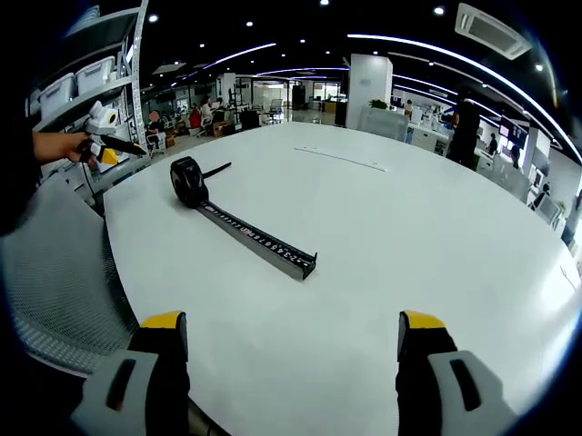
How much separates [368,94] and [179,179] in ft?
18.943

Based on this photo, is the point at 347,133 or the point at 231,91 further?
the point at 231,91

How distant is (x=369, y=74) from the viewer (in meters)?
3.866

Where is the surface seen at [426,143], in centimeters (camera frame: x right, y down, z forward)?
(200.4, -124.7, 224.1)

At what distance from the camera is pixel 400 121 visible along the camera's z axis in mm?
1288

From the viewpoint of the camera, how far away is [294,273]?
0.209 metres

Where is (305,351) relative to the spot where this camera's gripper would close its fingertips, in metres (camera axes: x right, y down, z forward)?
(0.005, 0.049, 0.015)

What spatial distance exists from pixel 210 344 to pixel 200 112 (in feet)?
17.214

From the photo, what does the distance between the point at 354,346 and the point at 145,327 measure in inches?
6.36

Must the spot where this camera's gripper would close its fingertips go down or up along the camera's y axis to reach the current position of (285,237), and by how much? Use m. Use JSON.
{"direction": "up", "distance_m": 0.044}

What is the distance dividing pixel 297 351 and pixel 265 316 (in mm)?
46

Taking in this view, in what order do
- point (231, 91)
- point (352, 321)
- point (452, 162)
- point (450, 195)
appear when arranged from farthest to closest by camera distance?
point (231, 91), point (452, 162), point (450, 195), point (352, 321)

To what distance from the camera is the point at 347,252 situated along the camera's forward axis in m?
0.236

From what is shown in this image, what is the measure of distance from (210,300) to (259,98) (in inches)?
250.96

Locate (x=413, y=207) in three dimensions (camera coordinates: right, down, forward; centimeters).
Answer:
(23.4, -3.4, 32.8)

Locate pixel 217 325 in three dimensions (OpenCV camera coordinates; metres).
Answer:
(-0.073, 0.097, 0.156)

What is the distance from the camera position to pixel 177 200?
1.124 ft

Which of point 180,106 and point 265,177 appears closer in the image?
point 265,177

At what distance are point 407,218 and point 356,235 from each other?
0.120 metres

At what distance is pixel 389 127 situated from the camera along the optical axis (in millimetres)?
1362

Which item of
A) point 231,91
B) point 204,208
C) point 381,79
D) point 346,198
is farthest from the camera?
point 231,91

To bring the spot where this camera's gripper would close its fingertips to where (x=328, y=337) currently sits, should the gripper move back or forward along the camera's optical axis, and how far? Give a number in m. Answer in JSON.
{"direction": "forward", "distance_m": 0.026}

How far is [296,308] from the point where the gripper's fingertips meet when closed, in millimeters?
55

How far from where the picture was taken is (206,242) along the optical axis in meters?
0.246

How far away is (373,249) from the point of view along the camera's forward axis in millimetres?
240

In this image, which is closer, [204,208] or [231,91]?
[204,208]

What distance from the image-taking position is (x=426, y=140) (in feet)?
7.275
